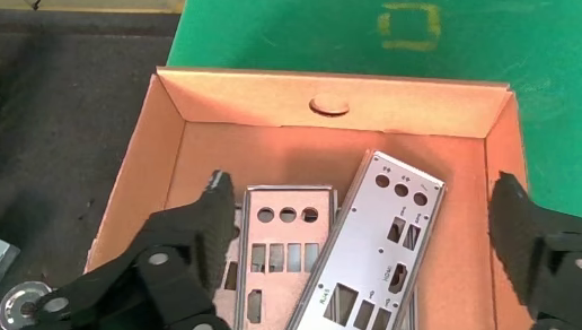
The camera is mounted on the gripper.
Measured point to point, the punched silver plates at (369, 267) and the spot at pixel (338, 207) are 3.9 cm apart.
Measured in 3D, the distance from the spot at pixel (338, 274) to the spot at pixel (239, 179) is 7.8 cm.
The spot at pixel (123, 107) and the spot at pixel (225, 60) sit about 12.3 cm from each other.
